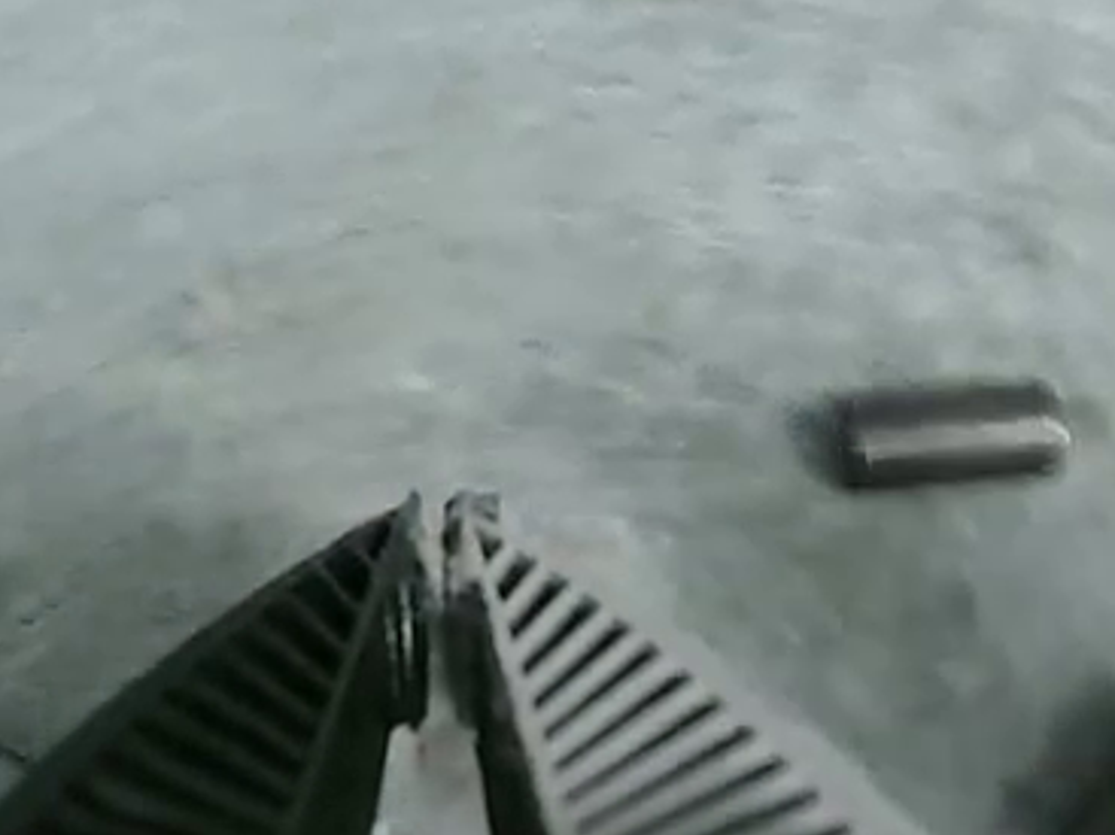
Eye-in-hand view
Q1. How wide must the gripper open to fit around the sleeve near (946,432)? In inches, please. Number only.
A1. 0.7

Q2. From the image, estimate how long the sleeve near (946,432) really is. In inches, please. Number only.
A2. 1.6

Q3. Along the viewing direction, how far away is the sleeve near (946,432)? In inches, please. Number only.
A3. 8.7

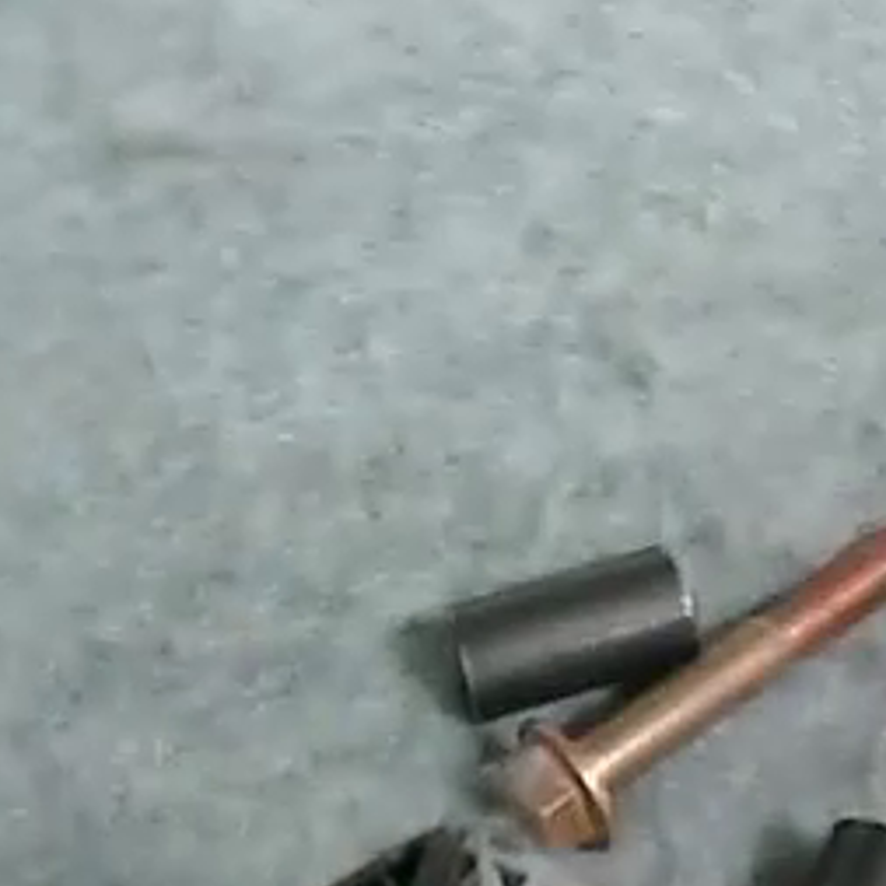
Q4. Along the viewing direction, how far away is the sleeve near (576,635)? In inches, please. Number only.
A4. 8.5

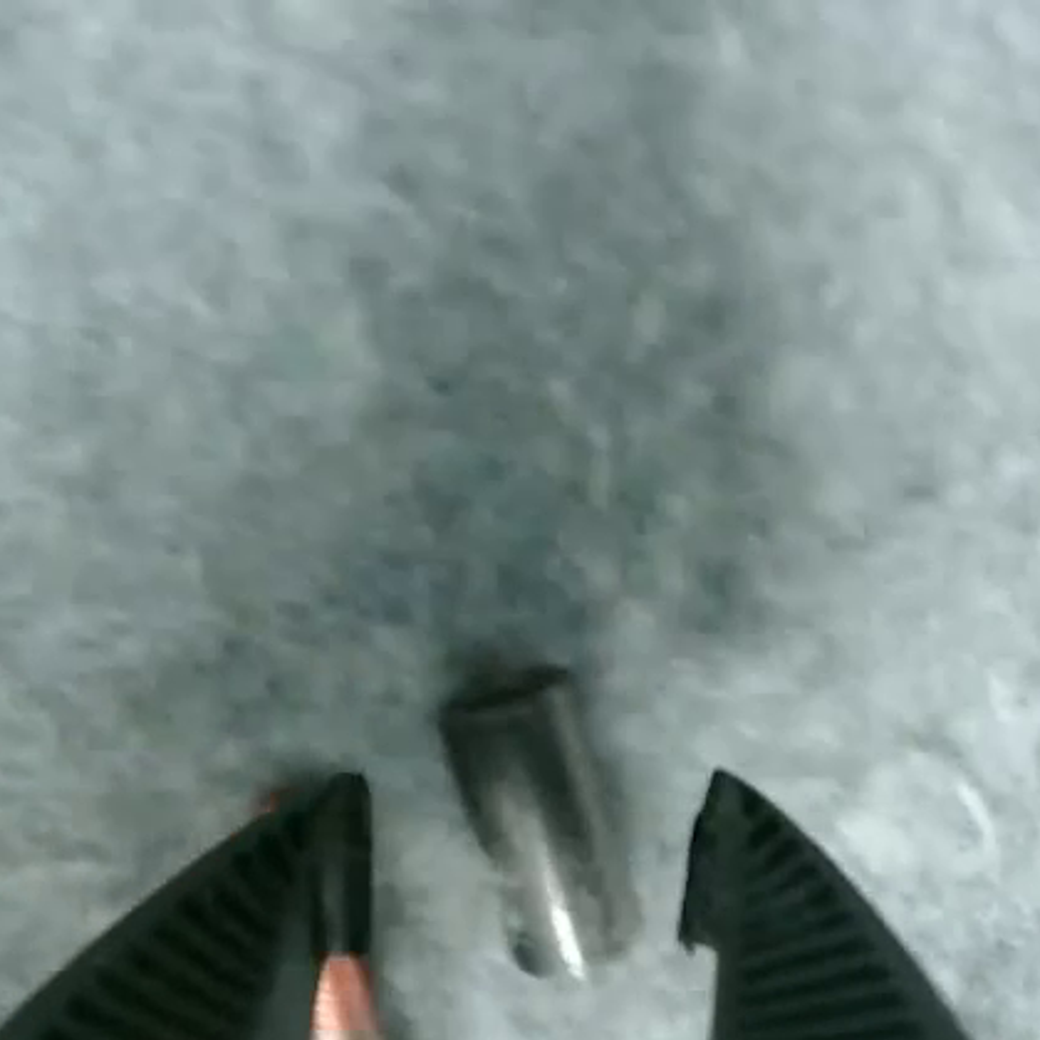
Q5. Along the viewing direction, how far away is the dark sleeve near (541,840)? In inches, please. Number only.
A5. 5.3

